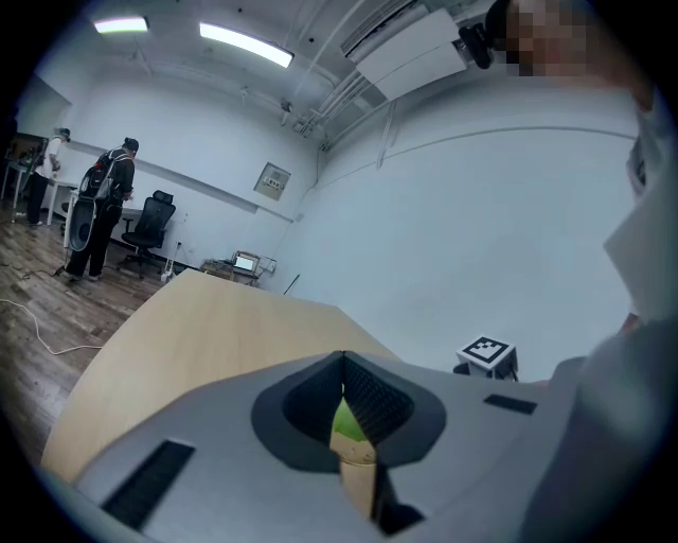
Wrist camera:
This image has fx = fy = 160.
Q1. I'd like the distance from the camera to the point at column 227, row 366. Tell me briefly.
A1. Estimated at 29.8 centimetres.

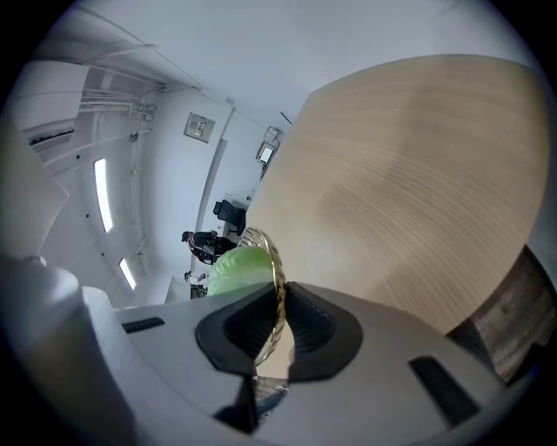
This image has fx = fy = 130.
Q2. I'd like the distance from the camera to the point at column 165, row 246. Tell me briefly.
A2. Estimated at 335.2 centimetres.

